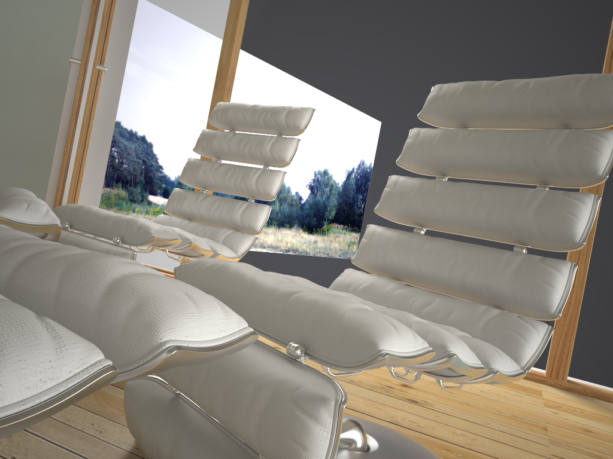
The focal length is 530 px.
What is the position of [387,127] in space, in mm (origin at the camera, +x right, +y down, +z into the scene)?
(391, -416, 2560)

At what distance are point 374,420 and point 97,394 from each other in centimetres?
71

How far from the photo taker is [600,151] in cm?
114

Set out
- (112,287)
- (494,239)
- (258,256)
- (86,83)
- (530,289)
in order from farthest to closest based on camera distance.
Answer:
(258,256) → (86,83) → (494,239) → (530,289) → (112,287)

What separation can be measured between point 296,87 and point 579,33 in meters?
1.32

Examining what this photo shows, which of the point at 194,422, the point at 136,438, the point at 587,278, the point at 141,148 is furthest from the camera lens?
the point at 141,148

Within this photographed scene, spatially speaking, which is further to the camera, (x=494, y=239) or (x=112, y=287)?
(x=494, y=239)

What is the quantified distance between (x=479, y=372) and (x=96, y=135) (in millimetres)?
3148

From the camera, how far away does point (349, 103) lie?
104 inches

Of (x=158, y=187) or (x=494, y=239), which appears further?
(x=158, y=187)

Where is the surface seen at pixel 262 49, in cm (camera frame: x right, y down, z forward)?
(-24, -88, 285)

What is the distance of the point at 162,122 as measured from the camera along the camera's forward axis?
61.2 feet

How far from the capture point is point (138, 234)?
1687mm

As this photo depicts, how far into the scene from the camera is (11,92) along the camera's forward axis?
3339 mm

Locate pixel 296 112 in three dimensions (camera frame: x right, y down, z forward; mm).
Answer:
(-42, -433, 2270)

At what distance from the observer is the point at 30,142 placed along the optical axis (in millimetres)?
3248

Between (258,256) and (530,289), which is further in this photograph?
(258,256)

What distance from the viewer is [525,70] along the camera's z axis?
234cm

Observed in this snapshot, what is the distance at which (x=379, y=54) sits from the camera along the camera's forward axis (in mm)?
2602

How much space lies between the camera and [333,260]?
8.58ft

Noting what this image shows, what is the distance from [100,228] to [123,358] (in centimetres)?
148

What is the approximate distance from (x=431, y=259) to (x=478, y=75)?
1460mm

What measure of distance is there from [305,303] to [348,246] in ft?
5.84
